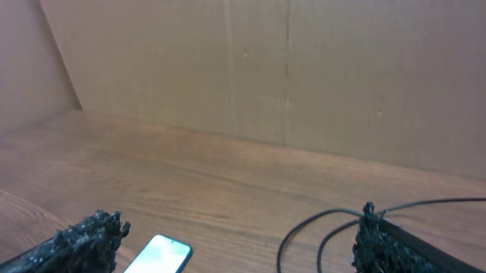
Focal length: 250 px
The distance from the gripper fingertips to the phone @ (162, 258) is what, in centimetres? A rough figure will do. 33 cm.
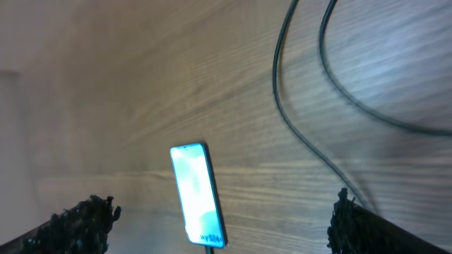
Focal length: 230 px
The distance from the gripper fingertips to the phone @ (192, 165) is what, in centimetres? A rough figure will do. 26 cm.
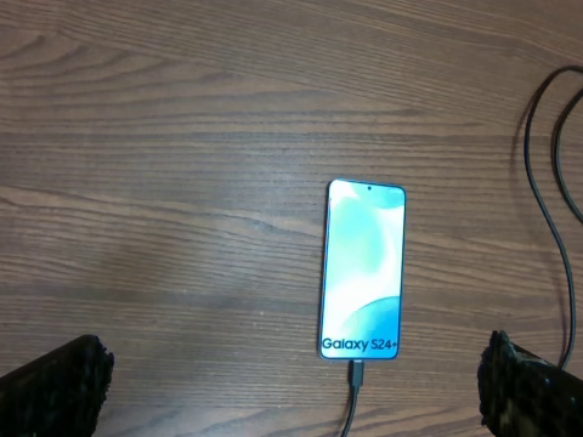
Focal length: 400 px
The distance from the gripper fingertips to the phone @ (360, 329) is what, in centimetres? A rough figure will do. 27 cm.
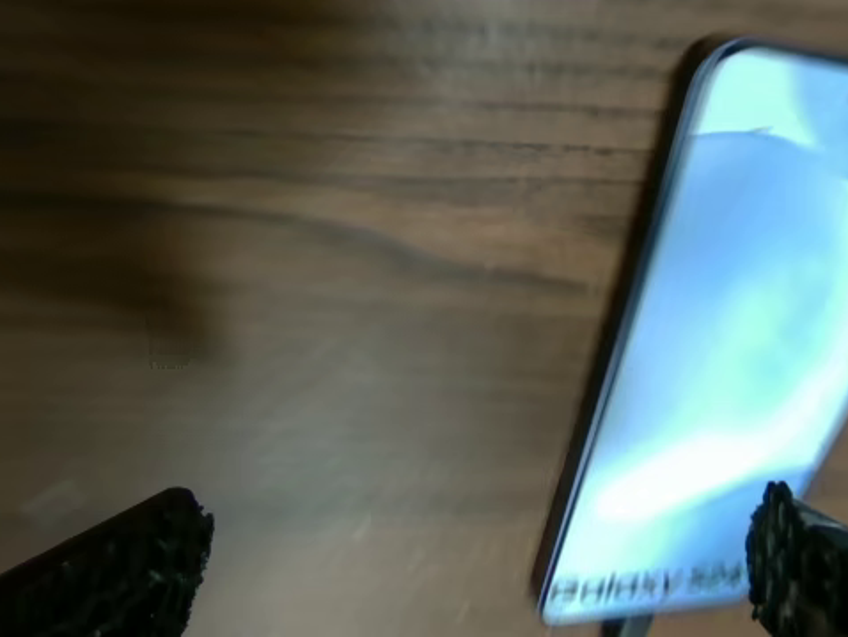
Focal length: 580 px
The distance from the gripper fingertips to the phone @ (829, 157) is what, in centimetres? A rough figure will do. 10 cm.
